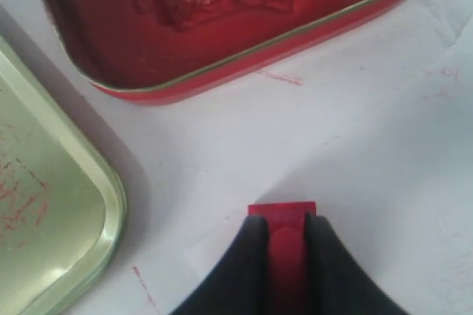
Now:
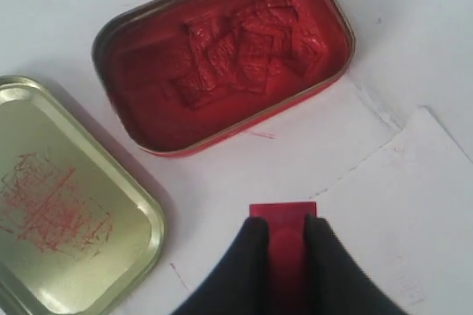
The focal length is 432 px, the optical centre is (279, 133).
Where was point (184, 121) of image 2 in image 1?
[164, 48]
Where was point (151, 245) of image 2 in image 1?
[104, 237]
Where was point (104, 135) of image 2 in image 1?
[45, 65]
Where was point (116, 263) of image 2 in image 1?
[49, 262]
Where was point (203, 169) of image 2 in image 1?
[191, 125]
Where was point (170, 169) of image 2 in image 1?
[142, 122]
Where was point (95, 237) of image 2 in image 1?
[20, 219]
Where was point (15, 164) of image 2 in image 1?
out of view
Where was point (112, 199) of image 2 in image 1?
[50, 162]
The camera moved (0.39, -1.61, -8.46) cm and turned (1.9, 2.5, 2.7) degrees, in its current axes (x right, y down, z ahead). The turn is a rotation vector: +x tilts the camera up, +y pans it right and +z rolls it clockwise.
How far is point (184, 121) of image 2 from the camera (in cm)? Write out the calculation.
In image 1: (164, 48)
Lens distortion: small
Without the rotation = (164, 48) rotated by (-1.9, -2.5, -2.7) degrees = (141, 68)
Parallax in y = 68 - 121 = -53 px
Pixels from centre = 68 - 133 = -65 px
Depth = (focal length * move down - pixels from centre * move ahead) / parallax = (432 * (-1.61) - (-65) * (-8.46)) / (-53) = (-695.52 - 549.9) / (-53) = -1245.42 / (-53) = 23.5 cm
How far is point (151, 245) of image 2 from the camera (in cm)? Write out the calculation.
In image 1: (104, 237)
Lens distortion: small
Without the rotation = (104, 237) rotated by (-1.9, -2.5, -2.7) degrees = (86, 263)
Parallax in x = 86 - 151 = -65 px
Pixels from centre = 86 - 279 = -193 px
Depth = (focal length * move right - pixels from centre * move ahead) / parallax = (432 * 0.39 - (-193) * (-8.46)) / (-65) = (168.48 - 1632.78) / (-65) = -1464.3 / (-65) = 22.5 cm
